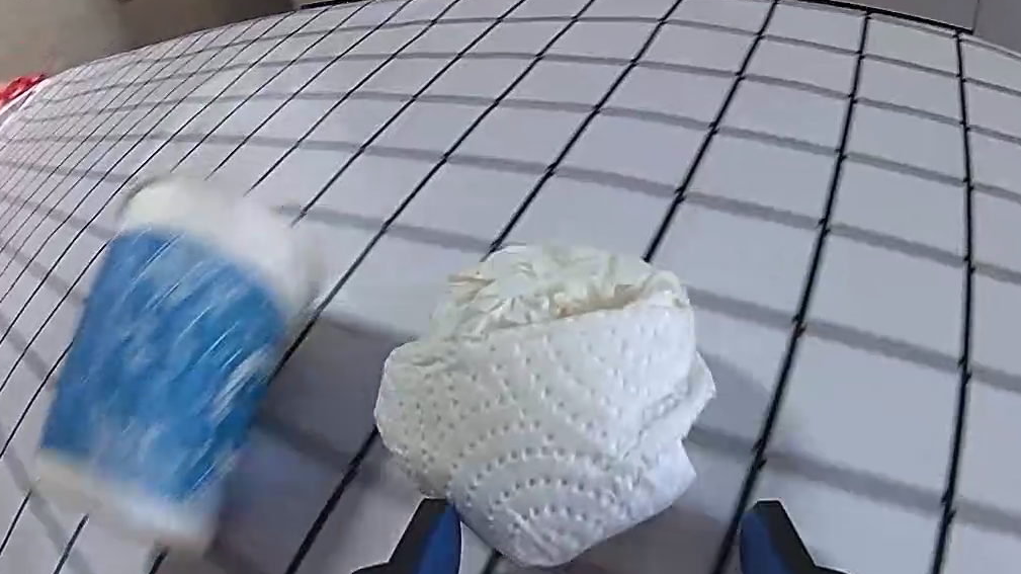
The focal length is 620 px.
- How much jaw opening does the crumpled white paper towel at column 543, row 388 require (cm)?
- 6.0 cm.
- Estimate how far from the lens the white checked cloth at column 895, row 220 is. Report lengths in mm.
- 169 mm.
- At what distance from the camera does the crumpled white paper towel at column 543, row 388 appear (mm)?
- 106 mm.
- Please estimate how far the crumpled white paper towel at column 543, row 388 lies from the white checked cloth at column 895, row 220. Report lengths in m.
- 0.126 m.
